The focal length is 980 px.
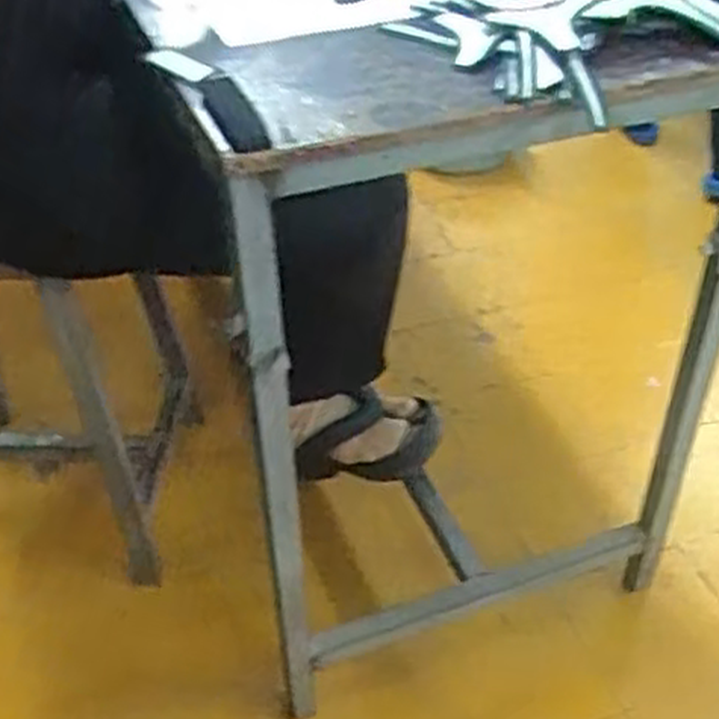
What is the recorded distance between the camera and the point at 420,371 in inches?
59.26

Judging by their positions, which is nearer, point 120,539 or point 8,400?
point 120,539

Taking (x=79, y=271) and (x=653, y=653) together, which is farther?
(x=653, y=653)

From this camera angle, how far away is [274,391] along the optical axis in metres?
0.795

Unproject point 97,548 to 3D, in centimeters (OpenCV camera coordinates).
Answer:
(-33.7, 24.5, 129.4)

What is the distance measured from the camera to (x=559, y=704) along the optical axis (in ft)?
3.616

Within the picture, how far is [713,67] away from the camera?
0.716m

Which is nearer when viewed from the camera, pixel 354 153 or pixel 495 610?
pixel 354 153

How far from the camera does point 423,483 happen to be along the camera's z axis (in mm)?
1199

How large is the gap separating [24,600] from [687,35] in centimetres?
101.8

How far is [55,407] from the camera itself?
1.430 metres

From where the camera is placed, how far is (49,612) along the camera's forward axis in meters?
1.259

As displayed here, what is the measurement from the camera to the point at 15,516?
1345mm

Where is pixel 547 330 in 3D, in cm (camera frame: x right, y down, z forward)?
(29.6, -4.5, 153.2)

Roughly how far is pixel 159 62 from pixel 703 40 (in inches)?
16.55

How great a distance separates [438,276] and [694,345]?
0.660m

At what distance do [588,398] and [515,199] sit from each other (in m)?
0.527

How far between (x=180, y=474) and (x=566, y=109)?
914mm

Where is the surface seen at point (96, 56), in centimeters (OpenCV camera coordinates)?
(-21.9, -25.2, 84.6)

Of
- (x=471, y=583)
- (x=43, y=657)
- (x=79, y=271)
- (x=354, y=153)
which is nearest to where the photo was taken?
(x=354, y=153)

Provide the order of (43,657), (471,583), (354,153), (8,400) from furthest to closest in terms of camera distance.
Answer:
(8,400) > (43,657) > (471,583) > (354,153)

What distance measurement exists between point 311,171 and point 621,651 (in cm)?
76.4

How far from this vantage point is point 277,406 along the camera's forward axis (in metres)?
0.799
